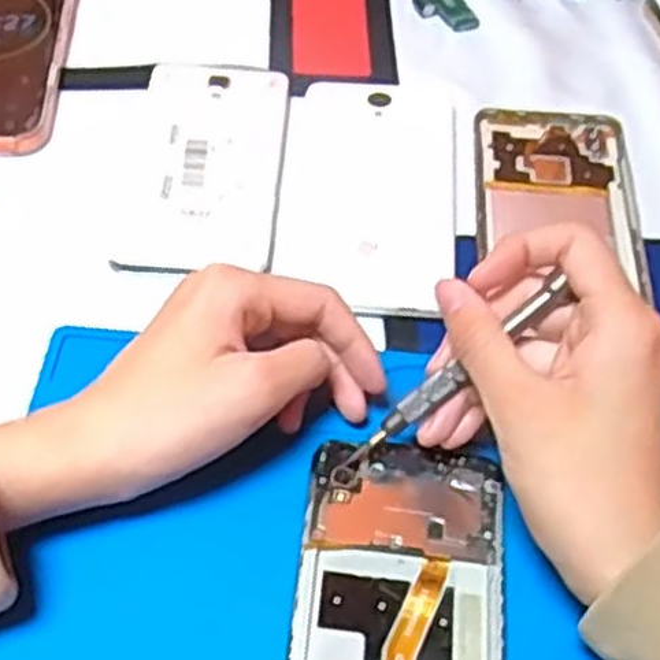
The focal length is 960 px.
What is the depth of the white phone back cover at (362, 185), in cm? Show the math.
Edge pixels: (362, 83), (362, 314)
True size ≈ 10.9 cm
Size in pixels = 314 - 83 = 231 px
Distance from the camera = focal length · true size / size in pixels = 960 · 10.9 / 231 = 45.3 cm
